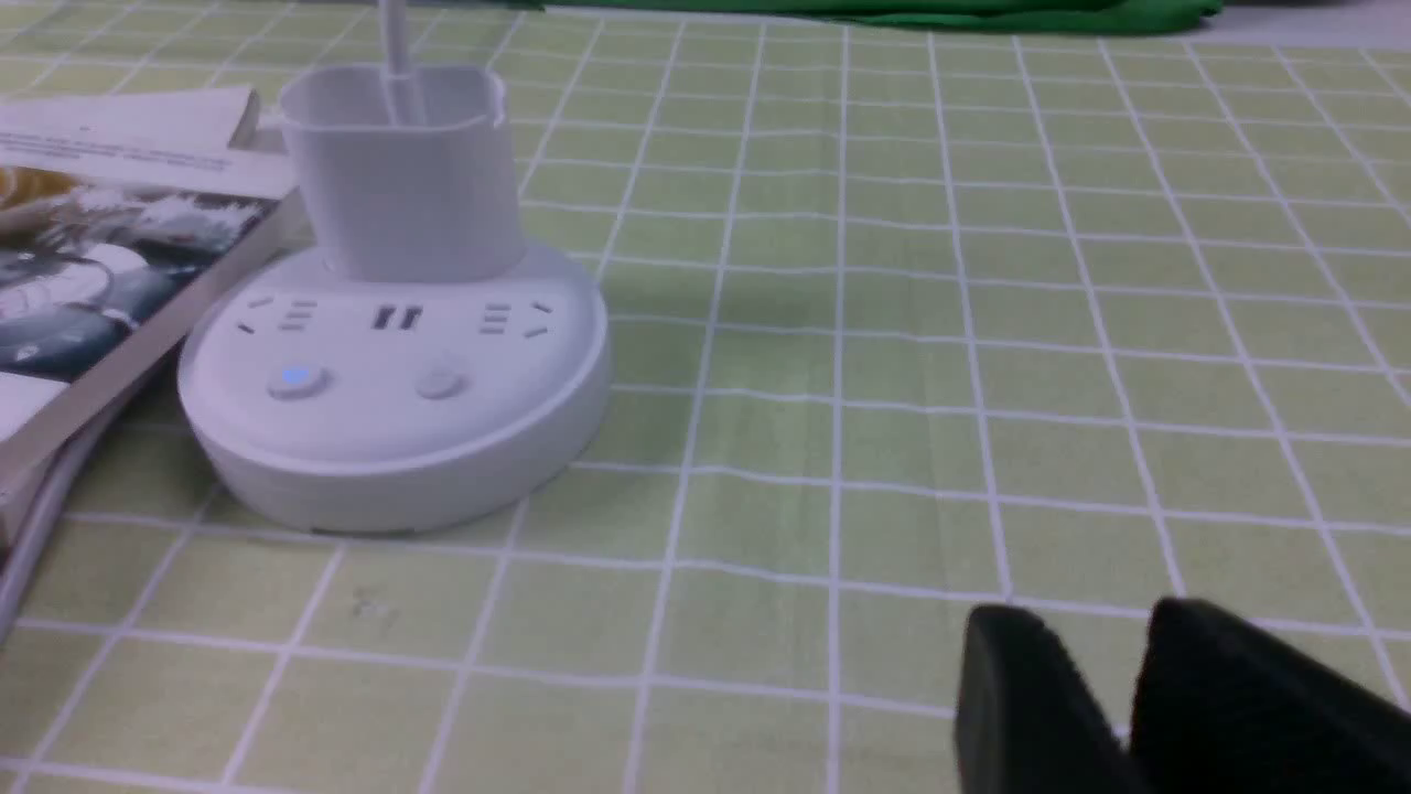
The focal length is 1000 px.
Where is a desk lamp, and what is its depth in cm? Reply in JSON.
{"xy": [387, 419], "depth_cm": 28.7}
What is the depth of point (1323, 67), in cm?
57.7
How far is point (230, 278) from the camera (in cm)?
34.2
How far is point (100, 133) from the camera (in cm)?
40.8
